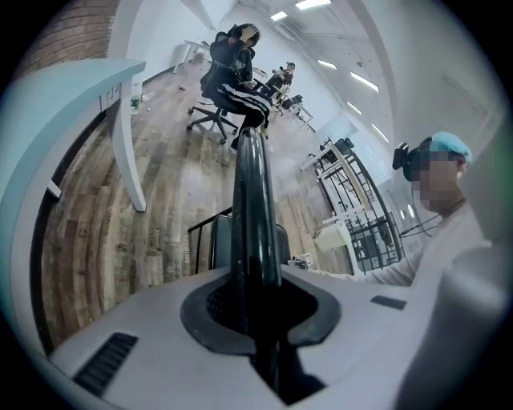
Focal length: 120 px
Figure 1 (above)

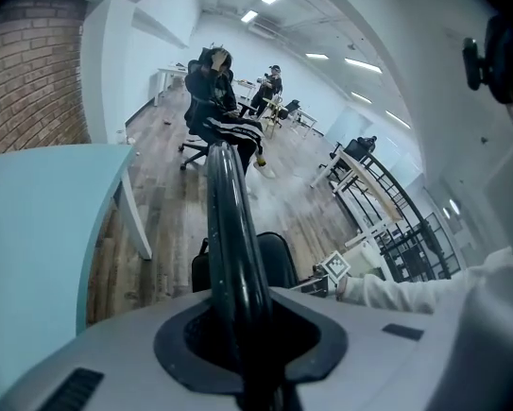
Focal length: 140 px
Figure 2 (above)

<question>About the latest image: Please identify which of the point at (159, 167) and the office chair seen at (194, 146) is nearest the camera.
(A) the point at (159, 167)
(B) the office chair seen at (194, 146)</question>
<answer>A</answer>
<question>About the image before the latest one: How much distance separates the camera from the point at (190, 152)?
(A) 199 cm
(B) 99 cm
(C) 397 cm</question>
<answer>B</answer>
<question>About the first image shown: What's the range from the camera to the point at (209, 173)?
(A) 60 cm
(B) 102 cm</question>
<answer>B</answer>
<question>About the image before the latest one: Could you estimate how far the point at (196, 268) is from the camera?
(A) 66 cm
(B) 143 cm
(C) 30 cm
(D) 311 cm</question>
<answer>A</answer>
